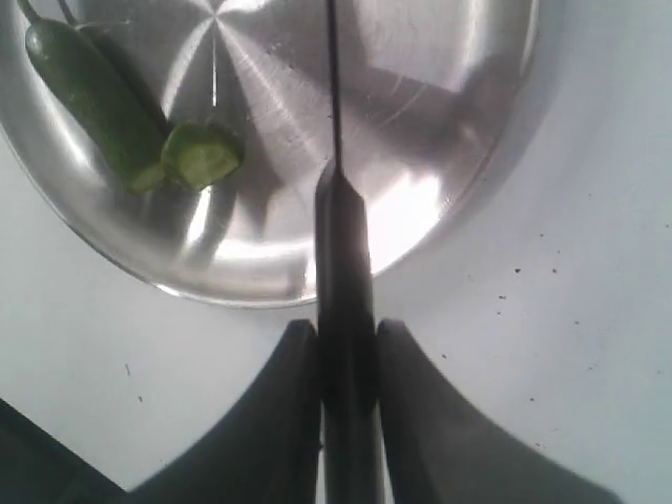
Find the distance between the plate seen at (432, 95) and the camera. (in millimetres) about 200 millimetres
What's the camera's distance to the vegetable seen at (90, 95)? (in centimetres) about 22.6 centimetres
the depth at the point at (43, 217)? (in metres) about 0.290 metres
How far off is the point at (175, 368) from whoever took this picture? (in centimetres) about 28.6 centimetres
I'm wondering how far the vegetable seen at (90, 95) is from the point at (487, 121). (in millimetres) about 167 millimetres
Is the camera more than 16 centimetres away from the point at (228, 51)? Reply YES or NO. YES
